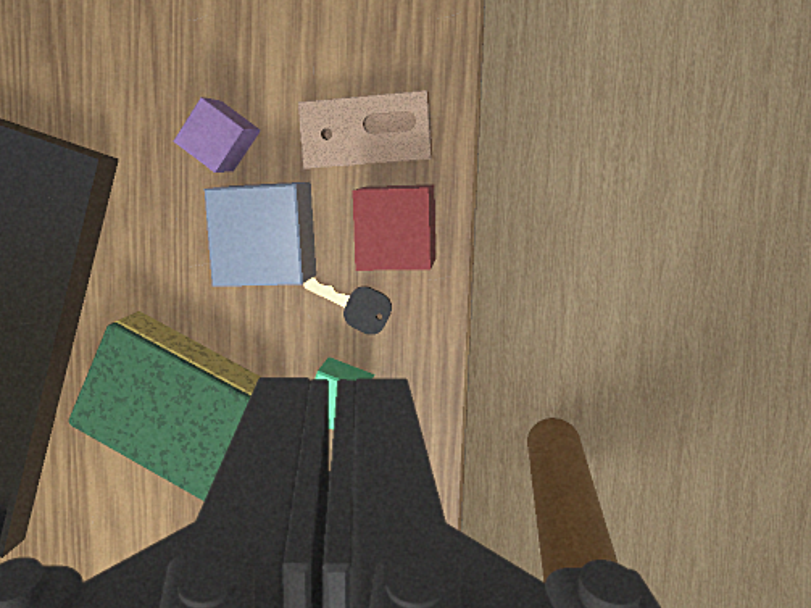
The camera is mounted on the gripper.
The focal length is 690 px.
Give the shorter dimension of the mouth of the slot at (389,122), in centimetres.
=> 1.1
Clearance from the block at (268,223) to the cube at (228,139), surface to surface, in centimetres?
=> 0.9
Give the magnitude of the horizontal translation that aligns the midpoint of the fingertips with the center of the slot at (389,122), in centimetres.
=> 6.9
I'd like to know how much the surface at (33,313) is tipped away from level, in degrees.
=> 0
